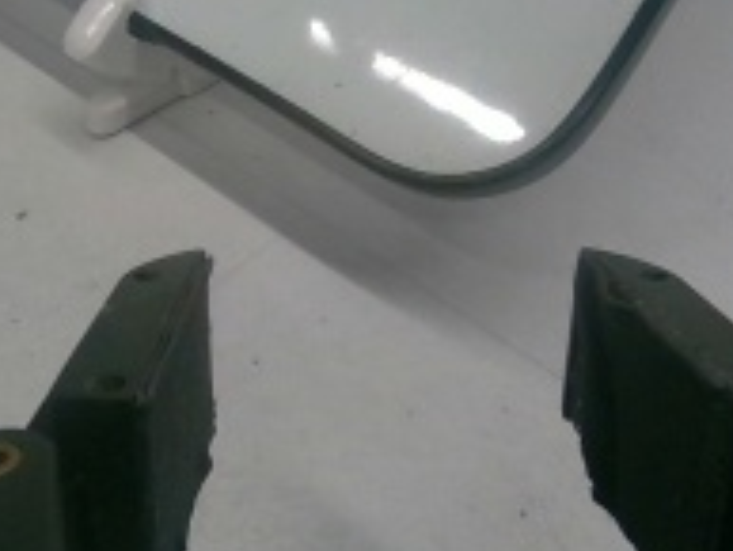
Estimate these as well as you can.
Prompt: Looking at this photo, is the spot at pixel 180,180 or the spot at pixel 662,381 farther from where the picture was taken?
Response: The spot at pixel 180,180.

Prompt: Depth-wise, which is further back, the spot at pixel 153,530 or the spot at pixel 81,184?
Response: The spot at pixel 81,184.

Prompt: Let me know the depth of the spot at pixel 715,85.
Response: 0.242 m.

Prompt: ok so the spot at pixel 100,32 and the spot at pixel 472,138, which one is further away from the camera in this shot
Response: The spot at pixel 100,32.

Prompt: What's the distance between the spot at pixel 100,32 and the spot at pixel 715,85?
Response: 0.171 m.

